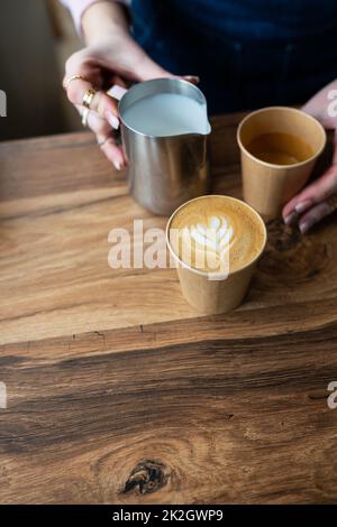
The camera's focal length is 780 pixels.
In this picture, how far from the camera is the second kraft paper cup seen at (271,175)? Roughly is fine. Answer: approximately 67 cm
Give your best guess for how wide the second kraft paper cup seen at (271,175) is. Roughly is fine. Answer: approximately 7 cm
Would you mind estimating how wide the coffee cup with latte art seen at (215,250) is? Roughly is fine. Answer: approximately 8 cm
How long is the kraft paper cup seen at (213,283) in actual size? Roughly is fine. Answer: approximately 10 cm
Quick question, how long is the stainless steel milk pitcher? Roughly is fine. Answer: approximately 12 cm
